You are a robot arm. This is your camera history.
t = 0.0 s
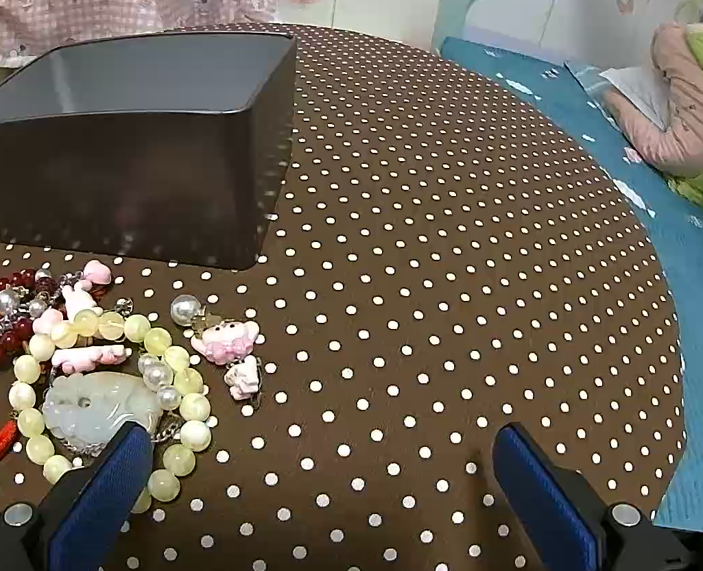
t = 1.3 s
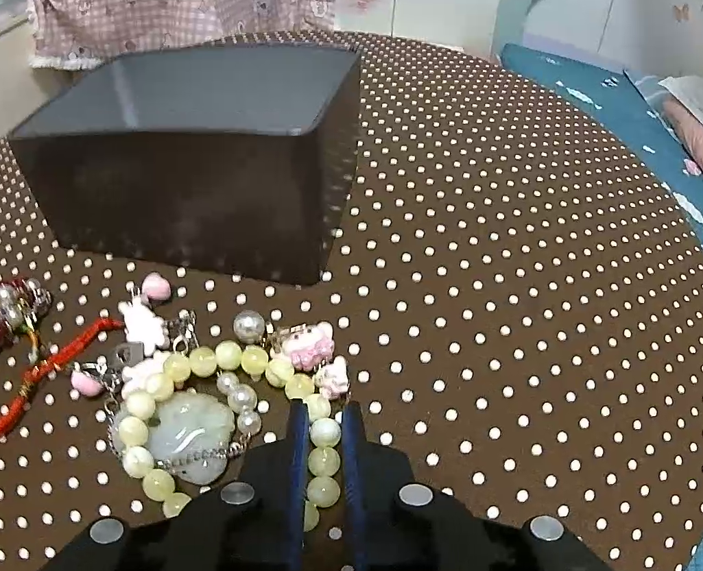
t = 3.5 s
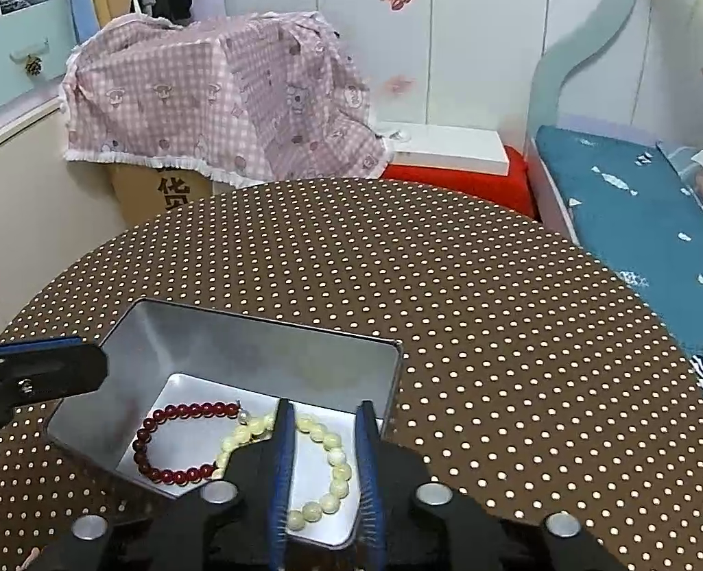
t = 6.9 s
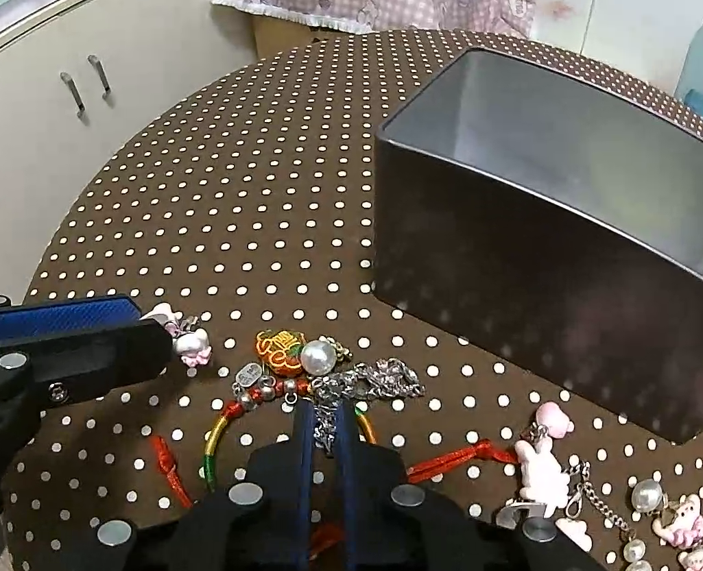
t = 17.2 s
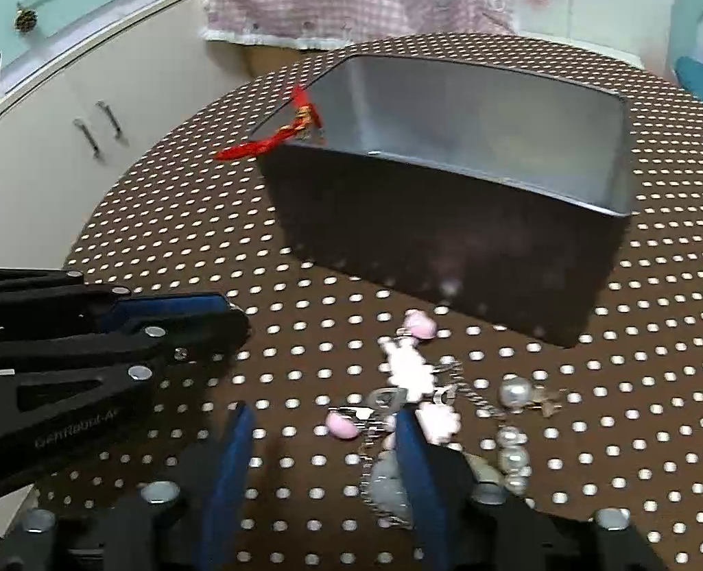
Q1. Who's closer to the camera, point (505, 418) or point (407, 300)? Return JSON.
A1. {"value": "point (505, 418)"}

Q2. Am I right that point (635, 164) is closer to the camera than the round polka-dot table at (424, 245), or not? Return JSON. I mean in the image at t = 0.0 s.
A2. {"value": false}

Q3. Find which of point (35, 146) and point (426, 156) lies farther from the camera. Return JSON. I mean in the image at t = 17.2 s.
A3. {"value": "point (35, 146)"}

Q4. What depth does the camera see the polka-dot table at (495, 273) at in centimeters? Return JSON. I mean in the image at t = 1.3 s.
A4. {"value_cm": 17.9}

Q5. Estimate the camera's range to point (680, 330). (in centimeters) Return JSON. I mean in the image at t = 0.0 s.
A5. {"value_cm": 58.2}

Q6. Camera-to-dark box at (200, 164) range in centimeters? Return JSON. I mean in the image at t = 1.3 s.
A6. {"value_cm": 13.1}

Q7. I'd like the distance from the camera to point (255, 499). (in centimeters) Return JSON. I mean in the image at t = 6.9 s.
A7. {"value_cm": 7.3}

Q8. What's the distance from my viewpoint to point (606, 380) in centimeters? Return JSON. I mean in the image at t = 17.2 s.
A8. {"value_cm": 14.0}

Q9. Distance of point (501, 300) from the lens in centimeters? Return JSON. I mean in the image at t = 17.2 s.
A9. {"value_cm": 15.3}

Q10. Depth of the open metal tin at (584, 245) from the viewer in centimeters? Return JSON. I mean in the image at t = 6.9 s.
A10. {"value_cm": 9.2}

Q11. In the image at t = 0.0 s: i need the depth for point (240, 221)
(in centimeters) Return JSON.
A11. {"value_cm": 14.8}

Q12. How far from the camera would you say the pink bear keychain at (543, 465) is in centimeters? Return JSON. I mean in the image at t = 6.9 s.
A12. {"value_cm": 10.8}

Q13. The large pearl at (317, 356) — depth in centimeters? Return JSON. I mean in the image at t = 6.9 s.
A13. {"value_cm": 13.2}

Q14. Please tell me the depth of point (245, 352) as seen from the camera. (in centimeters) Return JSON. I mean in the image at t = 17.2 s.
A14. {"value_cm": 17.6}

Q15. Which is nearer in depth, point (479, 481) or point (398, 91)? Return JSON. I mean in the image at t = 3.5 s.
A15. {"value": "point (479, 481)"}

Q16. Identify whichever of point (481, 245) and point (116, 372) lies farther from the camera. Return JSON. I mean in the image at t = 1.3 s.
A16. {"value": "point (481, 245)"}

